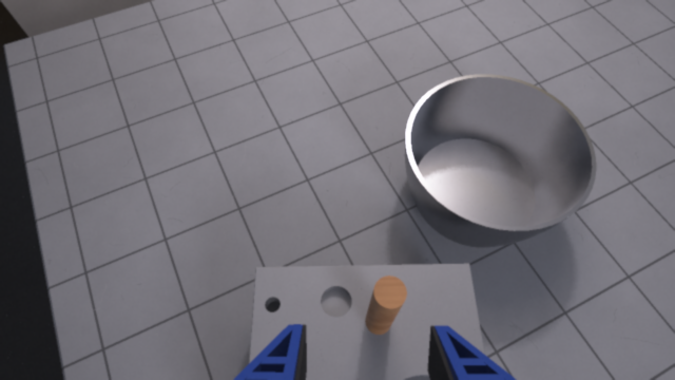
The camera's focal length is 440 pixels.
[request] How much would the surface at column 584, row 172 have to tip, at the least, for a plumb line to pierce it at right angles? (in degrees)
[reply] 85
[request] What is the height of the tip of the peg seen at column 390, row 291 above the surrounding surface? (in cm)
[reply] 5
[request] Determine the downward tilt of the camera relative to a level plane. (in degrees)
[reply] 61
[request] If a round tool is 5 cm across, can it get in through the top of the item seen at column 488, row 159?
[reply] Yes.
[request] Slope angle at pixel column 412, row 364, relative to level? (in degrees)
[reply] 0
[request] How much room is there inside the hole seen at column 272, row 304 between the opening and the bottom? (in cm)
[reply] 1
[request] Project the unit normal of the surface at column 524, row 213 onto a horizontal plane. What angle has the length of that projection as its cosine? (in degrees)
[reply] 89
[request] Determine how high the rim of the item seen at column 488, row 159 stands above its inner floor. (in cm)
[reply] 6
